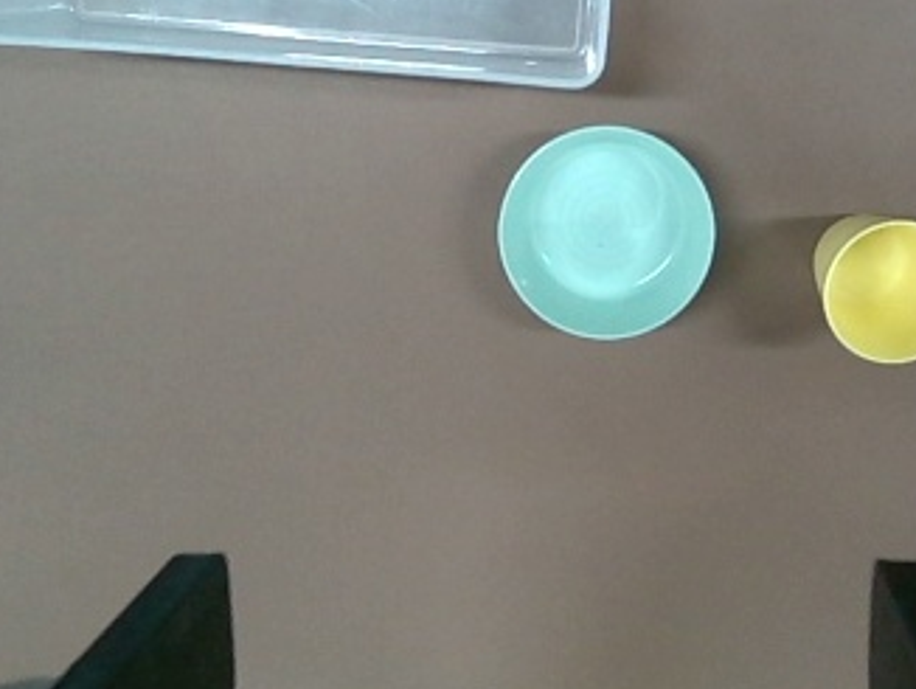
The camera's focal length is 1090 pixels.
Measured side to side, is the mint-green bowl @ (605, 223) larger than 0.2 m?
no
